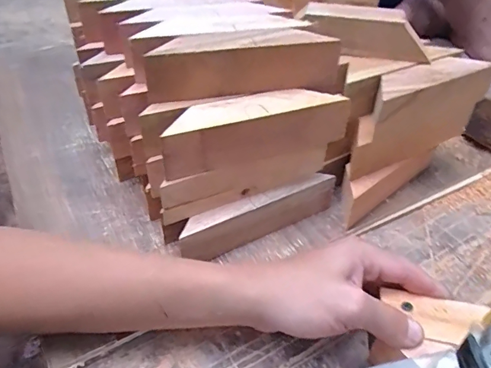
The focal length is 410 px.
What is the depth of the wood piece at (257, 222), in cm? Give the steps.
Edges: (178, 245), (333, 190)
Physical size ≈ 15.1 cm
Apparent size = √((333 − 178)² + (245 − 190)²) = 164 px
Distance from the camera = focal length × physical size / apparent size = 410 × 15.1 / 164 = 37.8 cm
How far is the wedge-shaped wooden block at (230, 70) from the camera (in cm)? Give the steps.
Edges: (145, 72), (339, 54)
Physical size ≈ 16.2 cm
Apparent size = √((339 − 145)² + (72 − 54)²) = 195 px
Distance from the camera = focal length × physical size / apparent size = 410 × 16.2 / 195 = 34.1 cm
